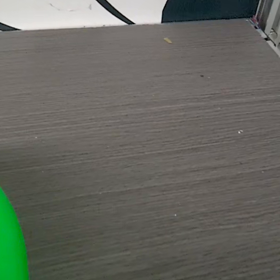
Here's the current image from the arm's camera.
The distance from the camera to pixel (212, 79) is 37.5 centimetres.
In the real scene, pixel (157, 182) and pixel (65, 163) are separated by 7.2 centimetres, point to point.
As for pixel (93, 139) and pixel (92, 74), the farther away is pixel (92, 74).
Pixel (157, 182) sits 27.0 centimetres from the camera.
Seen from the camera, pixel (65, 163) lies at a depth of 27.7 centimetres.
